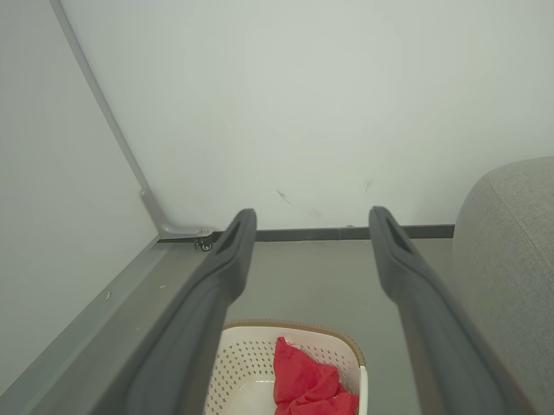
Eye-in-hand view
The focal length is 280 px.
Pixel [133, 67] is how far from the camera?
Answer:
83.4cm
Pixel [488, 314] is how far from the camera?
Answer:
34.6cm
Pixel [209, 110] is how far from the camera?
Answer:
82.7cm
